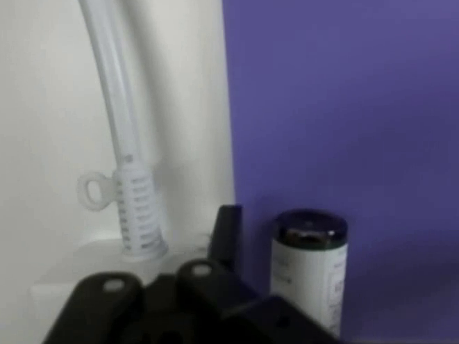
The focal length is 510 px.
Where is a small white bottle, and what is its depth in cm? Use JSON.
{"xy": [308, 258], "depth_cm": 15.4}
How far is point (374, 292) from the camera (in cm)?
17.8
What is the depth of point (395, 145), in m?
0.166
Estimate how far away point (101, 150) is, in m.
0.180
